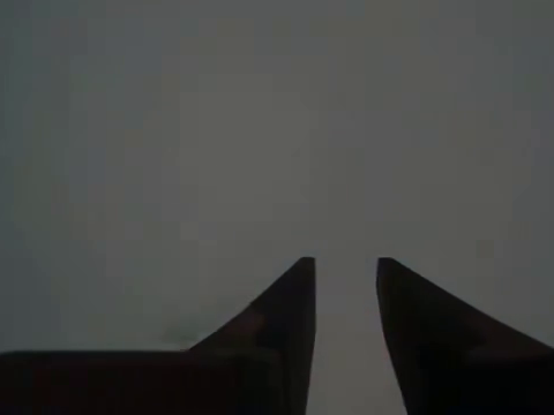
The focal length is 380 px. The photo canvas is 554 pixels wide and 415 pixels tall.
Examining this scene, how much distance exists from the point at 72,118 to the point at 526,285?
0.743ft

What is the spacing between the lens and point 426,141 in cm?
16.9

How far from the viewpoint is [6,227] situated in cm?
18.1

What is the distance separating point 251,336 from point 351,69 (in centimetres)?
14.2

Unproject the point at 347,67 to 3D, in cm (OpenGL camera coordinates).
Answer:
(3.3, 6.5, -17.0)

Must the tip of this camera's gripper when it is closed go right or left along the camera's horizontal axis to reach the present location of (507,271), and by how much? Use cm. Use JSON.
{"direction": "right", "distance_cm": 8.9}

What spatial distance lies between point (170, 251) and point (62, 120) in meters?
0.077

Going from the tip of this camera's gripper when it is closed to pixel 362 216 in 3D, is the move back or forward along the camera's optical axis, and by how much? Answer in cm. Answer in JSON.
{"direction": "forward", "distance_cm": 6.4}

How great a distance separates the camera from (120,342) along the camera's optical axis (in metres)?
0.179

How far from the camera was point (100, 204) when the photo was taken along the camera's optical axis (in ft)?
0.585

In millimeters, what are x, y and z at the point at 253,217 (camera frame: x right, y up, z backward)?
(-10, -5, -174)

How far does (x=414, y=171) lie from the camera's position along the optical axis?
0.170 m

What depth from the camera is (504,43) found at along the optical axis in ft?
0.542

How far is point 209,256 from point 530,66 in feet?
0.575

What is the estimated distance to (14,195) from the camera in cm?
18.1

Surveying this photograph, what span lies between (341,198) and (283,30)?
0.268 feet

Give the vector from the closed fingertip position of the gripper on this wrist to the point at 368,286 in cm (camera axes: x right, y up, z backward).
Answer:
(2.2, -1.7, -6.2)

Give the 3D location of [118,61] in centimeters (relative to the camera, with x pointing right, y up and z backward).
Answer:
(-7.1, 6.6, -17.7)

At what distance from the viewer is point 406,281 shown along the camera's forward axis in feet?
0.278

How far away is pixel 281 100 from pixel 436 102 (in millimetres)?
73

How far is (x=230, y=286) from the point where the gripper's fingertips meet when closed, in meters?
0.081

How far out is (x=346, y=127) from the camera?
0.561ft
